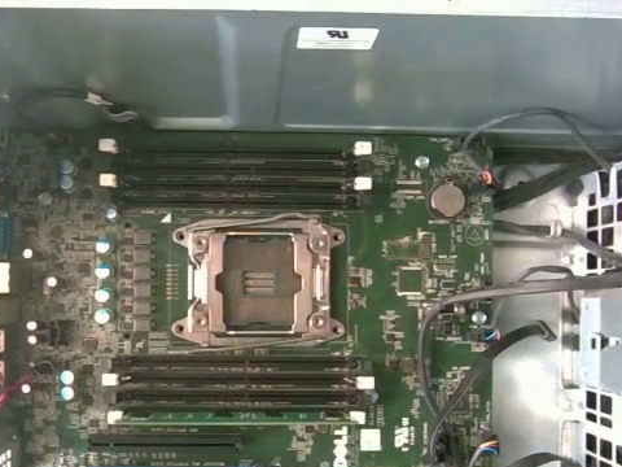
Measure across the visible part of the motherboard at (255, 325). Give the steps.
Actual size ≈ 25.6 cm
Endpoints: (12, 355), (427, 304)
Apparent size = √((427 − 12)² + (355 − 304)²) = 418 px
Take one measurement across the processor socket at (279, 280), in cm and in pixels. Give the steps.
Actual size ≈ 8.4 cm
Endpoints: (189, 280), (329, 280)
Apparent size = 329 − 189 = 140 px
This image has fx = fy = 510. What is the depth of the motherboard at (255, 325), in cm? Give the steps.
Distance = focal length × actual size ÷ apparent size = 510 × 25.6 ÷ 418 = 31.2 cm
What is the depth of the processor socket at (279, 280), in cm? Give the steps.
Distance = focal length × actual size ÷ apparent size = 510 × 8.4 ÷ 140 = 30.6 cm
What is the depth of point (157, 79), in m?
0.25
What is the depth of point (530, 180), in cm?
32.8
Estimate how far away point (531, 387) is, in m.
0.33
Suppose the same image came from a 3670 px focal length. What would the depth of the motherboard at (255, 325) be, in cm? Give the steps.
Distance = focal length × actual size ÷ apparent size = 3670 × 25.6 ÷ 418 = 224.8 cm
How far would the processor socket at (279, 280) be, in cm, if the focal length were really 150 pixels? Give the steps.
Distance = focal length × actual size ÷ apparent size = 150 × 8.4 ÷ 140 = 9.0 cm
